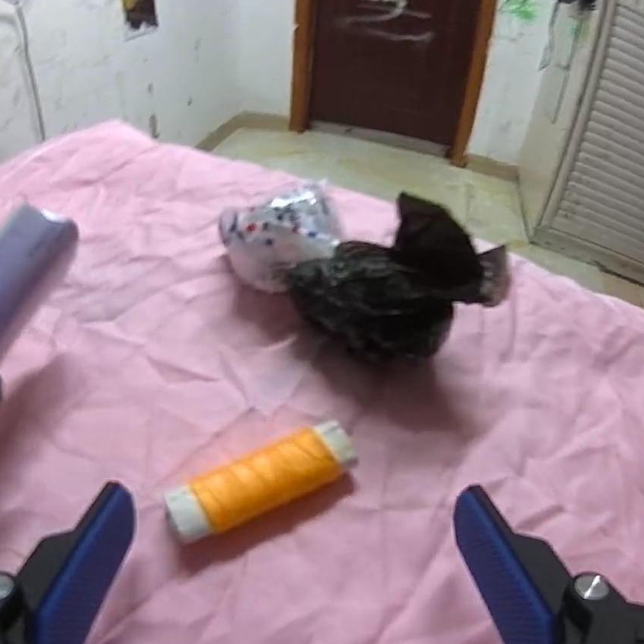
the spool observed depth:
0.124 metres
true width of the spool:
0.017 metres
